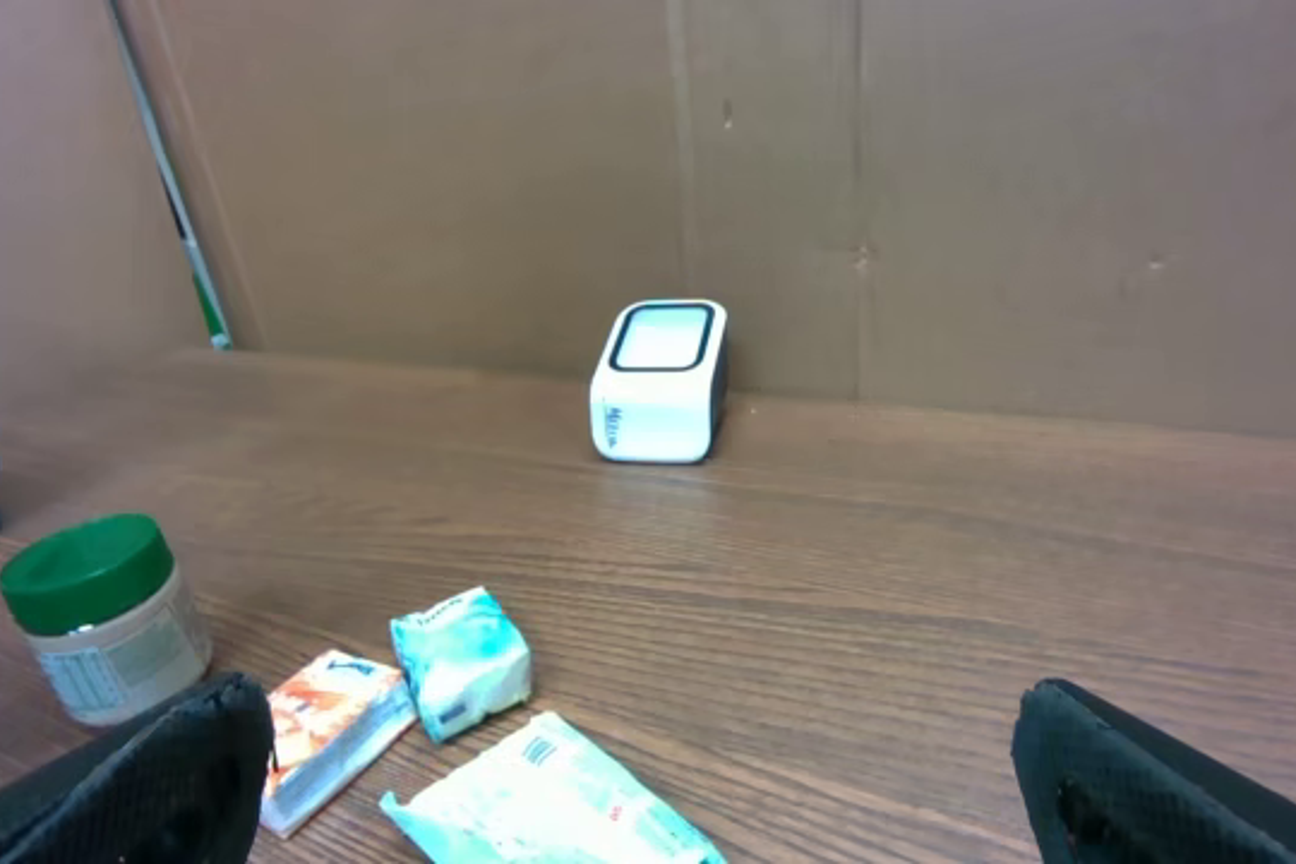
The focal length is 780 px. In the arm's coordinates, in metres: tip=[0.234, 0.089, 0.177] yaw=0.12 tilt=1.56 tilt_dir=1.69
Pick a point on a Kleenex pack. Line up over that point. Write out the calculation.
Kleenex pack: pixel (459, 646)
Where the gripper would land: below the image
Offset right in the image ≈ -0.103 m
Offset up in the image ≈ 0.207 m
Image right, in the arm's axes = (cos(yaw), sin(yaw)) = (cos(0.12), sin(0.12)) = (0.993, 0.120)
Image up, in the arm's axes = (-sin(yaw), cos(yaw)) = (-0.120, 0.993)
Move = offset right · image right + offset up · image up = -0.103 · (0.993, 0.120) + 0.207 · (-0.120, 0.993) = (-0.127, 0.193) m
Target = tip + move = (0.234, 0.089) + (-0.127, 0.193) = (0.107, 0.282) m
Distance to move = √((-0.127)² + 0.193²) = 0.231 m
Lined up to begin with (within 0.02 m)? 0.231 ≥ 0.02, so no
